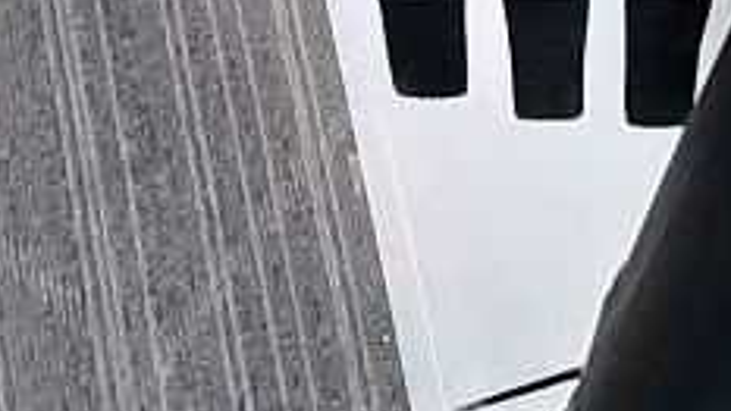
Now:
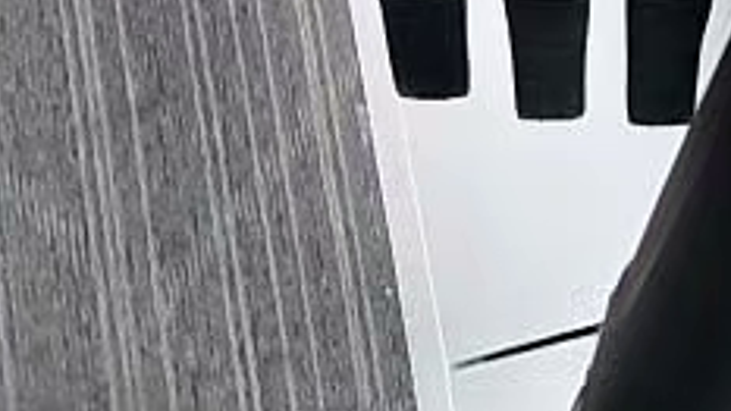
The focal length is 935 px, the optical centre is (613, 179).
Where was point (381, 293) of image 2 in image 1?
[379, 341]
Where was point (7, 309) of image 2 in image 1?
[6, 375]
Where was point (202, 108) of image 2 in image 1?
[195, 164]
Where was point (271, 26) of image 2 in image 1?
[261, 81]
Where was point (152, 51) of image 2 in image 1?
[143, 112]
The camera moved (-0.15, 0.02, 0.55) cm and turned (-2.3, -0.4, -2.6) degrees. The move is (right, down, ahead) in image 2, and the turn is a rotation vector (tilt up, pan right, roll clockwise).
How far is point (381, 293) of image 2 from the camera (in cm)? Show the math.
In image 1: (379, 341)
Lens distortion: small
Corrected for the turn = (379, 341) rotated by (2.3, 0.4, 2.6) degrees = (381, 292)
Shift in y = 292 − 293 = -1 px, too small to triangulate
Depth ≈ 63.4 cm
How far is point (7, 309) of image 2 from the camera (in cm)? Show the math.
In image 1: (6, 375)
Lens distortion: small
Corrected for the turn = (6, 375) rotated by (2.3, 0.4, 2.6) degrees = (12, 308)
Shift in x = 12 − 7 = 5 px, too small to triangulate
Depth ≈ 55.4 cm
